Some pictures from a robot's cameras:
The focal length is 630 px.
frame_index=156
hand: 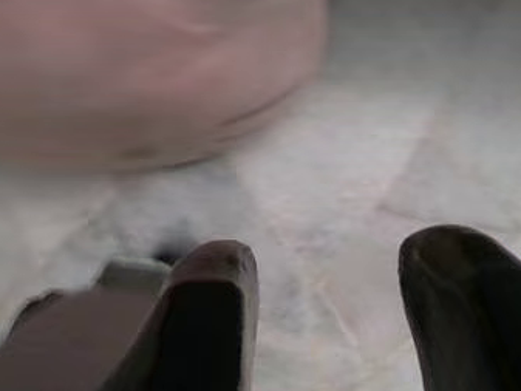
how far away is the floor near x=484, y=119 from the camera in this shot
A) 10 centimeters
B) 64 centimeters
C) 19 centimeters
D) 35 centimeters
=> B)
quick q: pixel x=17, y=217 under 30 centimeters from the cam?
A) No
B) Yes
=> A)
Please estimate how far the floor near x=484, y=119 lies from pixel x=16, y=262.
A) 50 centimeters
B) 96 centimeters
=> A)
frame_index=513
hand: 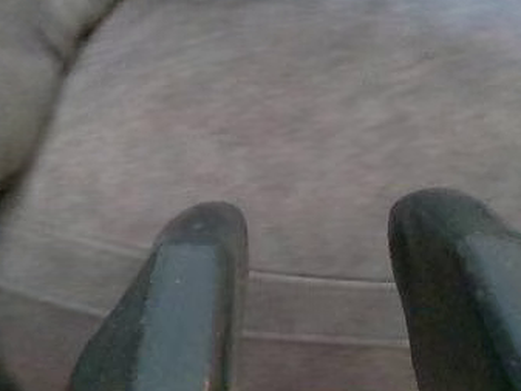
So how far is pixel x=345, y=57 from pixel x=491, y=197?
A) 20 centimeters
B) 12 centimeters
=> B)
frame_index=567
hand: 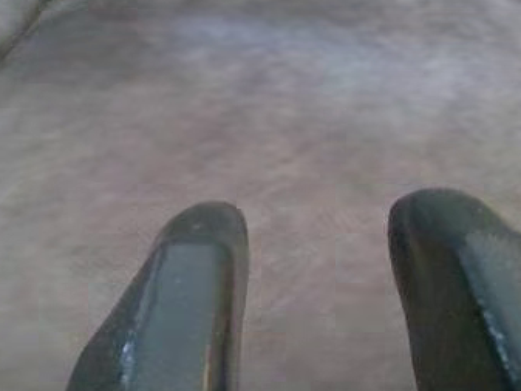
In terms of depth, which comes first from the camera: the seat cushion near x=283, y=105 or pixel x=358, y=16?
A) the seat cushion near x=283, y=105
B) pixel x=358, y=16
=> A)
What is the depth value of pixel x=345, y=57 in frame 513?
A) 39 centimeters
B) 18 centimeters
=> A)
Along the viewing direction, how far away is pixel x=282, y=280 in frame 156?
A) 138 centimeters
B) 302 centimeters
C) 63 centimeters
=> C)
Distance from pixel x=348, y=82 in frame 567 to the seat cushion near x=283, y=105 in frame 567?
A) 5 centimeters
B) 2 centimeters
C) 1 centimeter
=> A)
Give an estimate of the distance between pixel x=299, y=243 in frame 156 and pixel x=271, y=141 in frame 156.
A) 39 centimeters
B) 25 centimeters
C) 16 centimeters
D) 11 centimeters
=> D)
